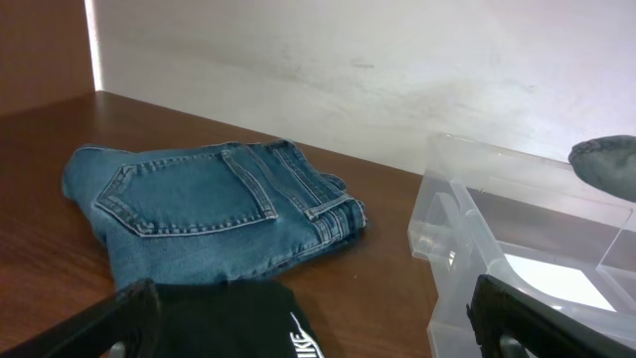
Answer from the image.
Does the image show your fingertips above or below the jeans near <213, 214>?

below

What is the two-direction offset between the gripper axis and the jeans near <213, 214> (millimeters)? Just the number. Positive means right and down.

(-102, 94)

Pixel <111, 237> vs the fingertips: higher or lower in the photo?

higher

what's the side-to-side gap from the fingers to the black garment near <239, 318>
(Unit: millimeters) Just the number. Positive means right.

-60

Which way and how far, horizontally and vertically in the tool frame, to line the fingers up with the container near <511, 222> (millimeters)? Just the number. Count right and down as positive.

(270, 179)

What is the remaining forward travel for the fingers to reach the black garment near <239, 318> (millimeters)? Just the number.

103

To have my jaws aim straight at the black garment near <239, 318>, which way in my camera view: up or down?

down

